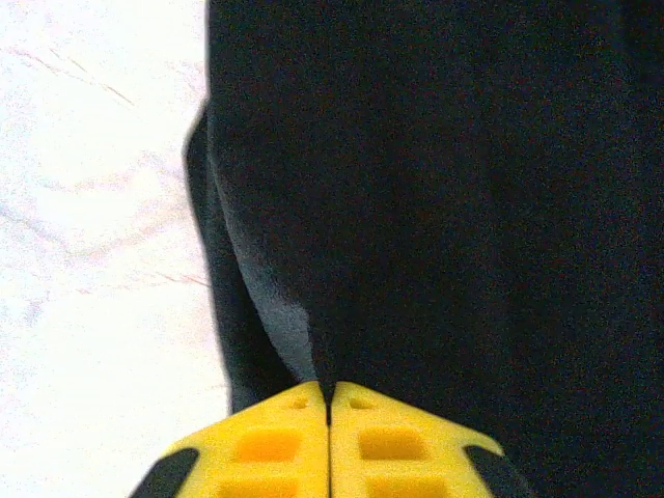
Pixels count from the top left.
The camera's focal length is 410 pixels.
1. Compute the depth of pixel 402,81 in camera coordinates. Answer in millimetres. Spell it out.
One hundred thirty-nine millimetres.
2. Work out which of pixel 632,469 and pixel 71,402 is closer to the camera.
Pixel 632,469.
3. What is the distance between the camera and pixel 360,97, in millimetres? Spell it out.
One hundred forty millimetres.
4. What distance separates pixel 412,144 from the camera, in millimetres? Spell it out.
One hundred thirty-six millimetres.
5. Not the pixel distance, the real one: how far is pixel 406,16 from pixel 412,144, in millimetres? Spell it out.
Forty-six millimetres.
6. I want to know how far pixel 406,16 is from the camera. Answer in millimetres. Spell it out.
One hundred forty-one millimetres.
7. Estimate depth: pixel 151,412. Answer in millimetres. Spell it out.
One hundred forty-three millimetres.
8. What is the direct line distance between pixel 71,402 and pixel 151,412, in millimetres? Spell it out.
Thirty-two millimetres.
